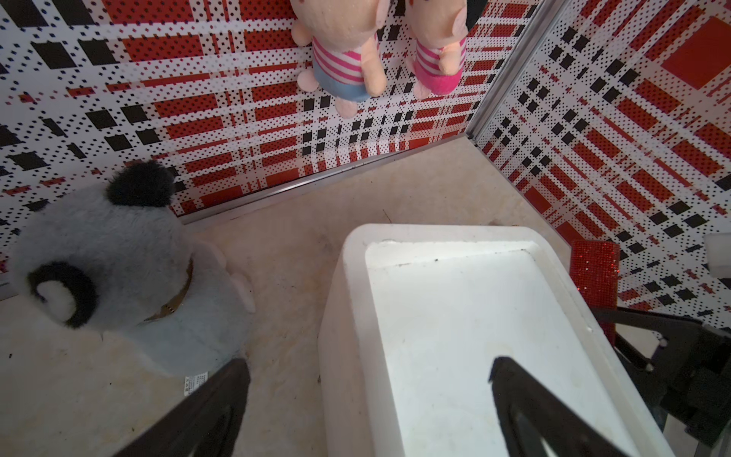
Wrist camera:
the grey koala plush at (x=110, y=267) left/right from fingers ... Left: 19.1 cm
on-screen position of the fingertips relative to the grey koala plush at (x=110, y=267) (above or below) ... Below
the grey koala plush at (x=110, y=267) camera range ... 18.9 cm
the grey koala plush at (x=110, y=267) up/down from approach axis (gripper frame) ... Down: 2.3 cm
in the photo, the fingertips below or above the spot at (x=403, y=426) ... Above
